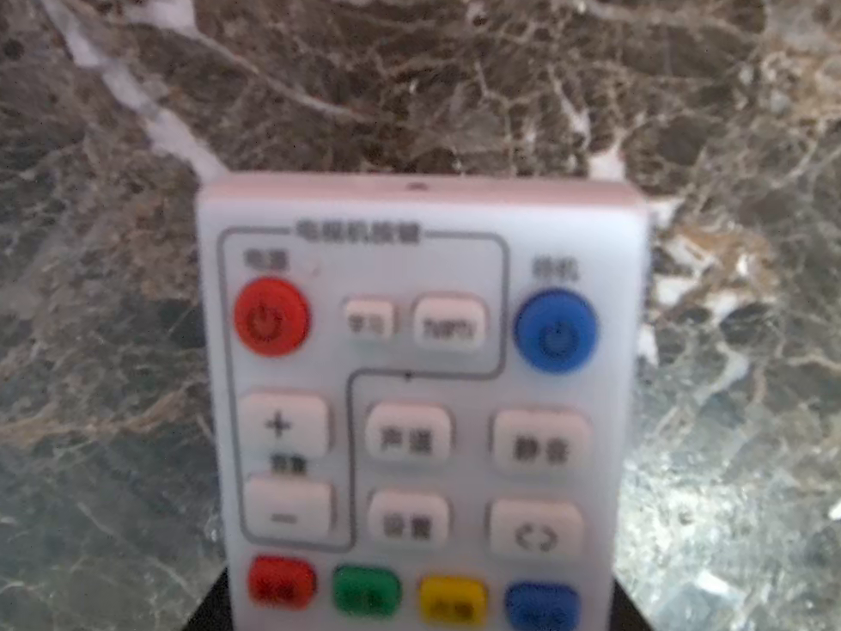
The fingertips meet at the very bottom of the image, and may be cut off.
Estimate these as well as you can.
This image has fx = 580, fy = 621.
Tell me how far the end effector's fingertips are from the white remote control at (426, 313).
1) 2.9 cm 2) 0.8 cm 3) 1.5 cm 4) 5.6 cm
4
